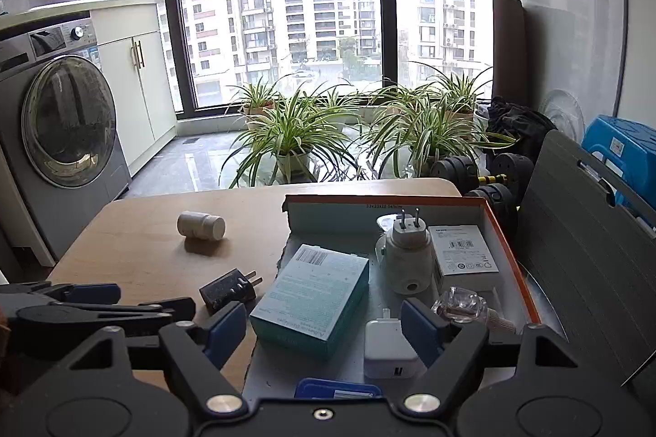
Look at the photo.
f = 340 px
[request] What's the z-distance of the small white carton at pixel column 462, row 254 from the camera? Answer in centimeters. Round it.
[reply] It's roughly 31 cm from the lens.
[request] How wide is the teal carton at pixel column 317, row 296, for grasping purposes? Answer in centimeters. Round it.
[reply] About 8 cm, judging by the image.
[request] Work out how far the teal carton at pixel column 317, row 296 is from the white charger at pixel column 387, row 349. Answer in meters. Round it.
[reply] Roughly 0.07 m.
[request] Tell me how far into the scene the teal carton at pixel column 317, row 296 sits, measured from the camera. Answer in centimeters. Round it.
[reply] Around 28 cm.
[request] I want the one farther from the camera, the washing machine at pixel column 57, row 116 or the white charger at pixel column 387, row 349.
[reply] The washing machine, I'd say.
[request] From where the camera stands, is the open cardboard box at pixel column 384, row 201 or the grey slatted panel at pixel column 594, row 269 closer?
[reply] The open cardboard box is the nearer one.
